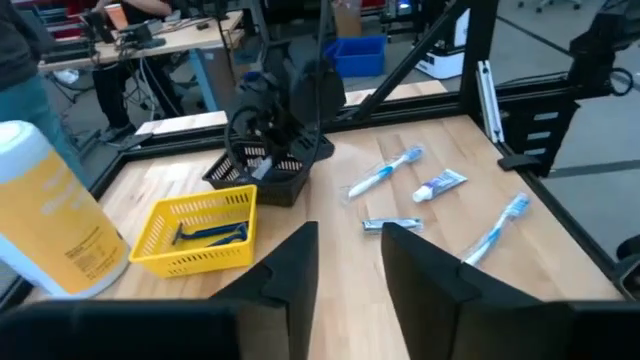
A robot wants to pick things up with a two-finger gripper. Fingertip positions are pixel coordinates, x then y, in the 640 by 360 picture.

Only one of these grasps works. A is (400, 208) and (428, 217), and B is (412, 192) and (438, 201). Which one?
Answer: B

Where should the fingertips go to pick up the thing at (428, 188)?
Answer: [[426, 178], [452, 196]]

